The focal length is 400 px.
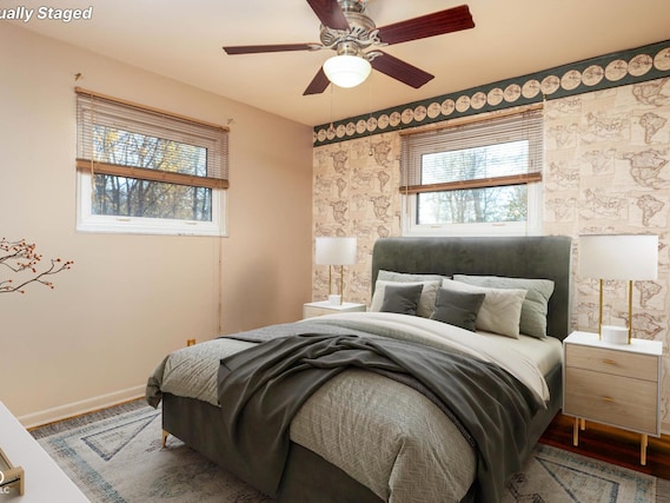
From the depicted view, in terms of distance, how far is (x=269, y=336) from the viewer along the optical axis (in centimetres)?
241

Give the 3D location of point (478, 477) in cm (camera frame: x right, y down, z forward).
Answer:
(54, 86, 153)

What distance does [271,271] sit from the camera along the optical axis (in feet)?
14.2

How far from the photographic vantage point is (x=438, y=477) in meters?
1.35

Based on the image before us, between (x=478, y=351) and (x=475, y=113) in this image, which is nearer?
(x=478, y=351)

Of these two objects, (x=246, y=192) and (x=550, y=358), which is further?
(x=246, y=192)

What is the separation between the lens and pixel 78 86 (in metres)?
2.92

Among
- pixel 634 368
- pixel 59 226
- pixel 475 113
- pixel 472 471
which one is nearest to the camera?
pixel 472 471

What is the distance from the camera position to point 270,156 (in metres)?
4.30

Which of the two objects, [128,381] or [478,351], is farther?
[128,381]

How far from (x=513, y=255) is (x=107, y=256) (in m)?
3.18

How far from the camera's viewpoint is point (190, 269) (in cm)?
360

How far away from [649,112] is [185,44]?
129 inches

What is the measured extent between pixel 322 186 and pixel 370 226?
2.79 ft

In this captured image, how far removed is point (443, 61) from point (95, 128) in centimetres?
268

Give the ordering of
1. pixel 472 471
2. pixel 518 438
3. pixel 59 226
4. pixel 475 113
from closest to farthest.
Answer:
pixel 472 471 < pixel 518 438 < pixel 59 226 < pixel 475 113

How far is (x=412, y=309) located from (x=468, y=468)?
5.59 feet

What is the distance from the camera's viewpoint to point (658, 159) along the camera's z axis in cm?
279

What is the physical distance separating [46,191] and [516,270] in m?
3.51

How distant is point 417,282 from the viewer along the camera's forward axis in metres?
3.39

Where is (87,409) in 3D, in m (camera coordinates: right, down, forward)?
(-1.83, 1.16, 2.97)

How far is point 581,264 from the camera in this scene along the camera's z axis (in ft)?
8.53

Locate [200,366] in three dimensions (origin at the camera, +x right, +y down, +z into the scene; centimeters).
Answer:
(-72, 62, 216)
